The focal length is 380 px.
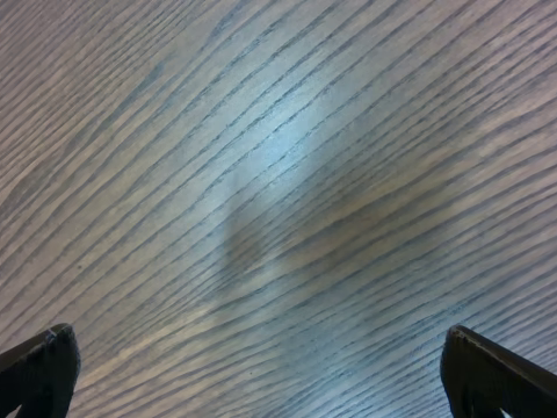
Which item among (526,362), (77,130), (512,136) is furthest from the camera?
(77,130)

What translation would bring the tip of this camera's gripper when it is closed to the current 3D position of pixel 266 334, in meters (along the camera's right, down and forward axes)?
(-0.002, 0.036, 0.115)

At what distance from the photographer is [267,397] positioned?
0.215m

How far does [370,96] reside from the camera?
189 millimetres

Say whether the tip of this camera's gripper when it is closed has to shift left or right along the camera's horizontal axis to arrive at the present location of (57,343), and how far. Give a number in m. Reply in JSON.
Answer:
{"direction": "left", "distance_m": 0.045}

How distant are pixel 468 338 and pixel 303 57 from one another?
0.495 ft

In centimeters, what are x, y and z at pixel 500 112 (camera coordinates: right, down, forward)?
(10.6, -4.6, 18.4)

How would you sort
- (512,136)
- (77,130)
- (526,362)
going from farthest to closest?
(77,130) → (512,136) → (526,362)

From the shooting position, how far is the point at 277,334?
0.209m

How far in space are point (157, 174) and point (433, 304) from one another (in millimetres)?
162

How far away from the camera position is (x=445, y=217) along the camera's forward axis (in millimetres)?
192

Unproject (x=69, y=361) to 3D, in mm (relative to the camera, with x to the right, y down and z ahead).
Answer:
(-51, 37, 89)

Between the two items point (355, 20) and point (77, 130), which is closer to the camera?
point (355, 20)

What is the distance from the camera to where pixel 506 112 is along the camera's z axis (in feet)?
0.602

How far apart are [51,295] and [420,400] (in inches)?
8.72

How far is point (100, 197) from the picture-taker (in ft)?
0.693

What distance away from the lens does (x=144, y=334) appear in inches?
8.61

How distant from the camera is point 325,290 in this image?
0.667ft

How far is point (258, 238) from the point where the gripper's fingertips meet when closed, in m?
0.111

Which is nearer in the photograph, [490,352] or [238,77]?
[490,352]

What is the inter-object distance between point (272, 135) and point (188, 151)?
0.152 feet

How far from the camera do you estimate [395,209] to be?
195 mm

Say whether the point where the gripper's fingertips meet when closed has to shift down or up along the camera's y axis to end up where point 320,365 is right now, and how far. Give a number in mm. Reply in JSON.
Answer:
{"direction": "down", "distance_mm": 52}

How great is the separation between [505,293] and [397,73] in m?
0.122

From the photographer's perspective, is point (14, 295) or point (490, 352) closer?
point (490, 352)

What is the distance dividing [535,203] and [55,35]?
26.7cm

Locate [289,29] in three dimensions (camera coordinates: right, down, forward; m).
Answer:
(0.005, -0.090, 0.189)
